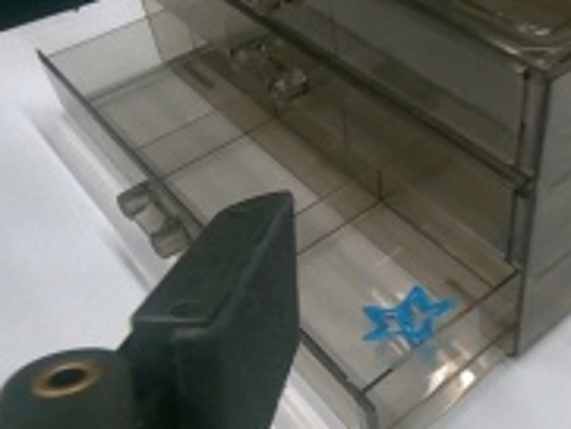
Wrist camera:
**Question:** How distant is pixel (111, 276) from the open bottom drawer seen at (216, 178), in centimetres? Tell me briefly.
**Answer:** 5.6 centimetres or so.

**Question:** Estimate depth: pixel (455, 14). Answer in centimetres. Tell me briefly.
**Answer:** 15.8 centimetres or so.

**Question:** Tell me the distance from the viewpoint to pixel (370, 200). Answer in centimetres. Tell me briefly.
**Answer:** That's 24.2 centimetres.

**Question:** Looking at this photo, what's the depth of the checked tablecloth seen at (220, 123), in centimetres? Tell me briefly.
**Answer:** This image doesn't seem to have a checked tablecloth in it.

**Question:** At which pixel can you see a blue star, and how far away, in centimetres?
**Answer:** (408, 320), 22.0 centimetres

